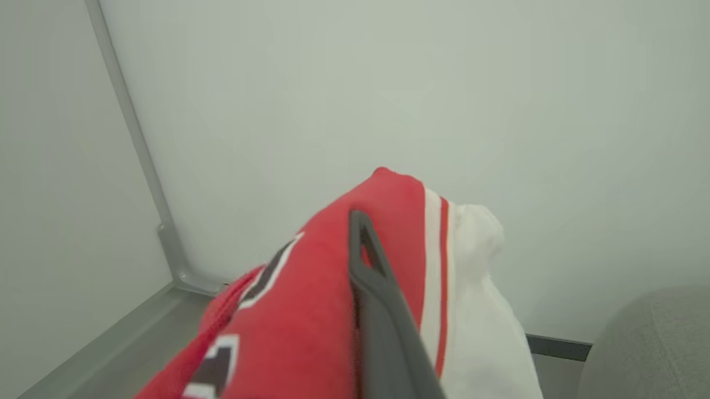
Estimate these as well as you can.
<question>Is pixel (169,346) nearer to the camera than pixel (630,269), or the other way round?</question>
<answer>pixel (630,269)</answer>
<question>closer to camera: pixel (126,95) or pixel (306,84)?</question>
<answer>pixel (306,84)</answer>
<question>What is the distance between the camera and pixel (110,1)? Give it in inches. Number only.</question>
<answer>28.5</answer>
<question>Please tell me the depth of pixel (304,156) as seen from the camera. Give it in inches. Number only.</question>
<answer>28.4</answer>
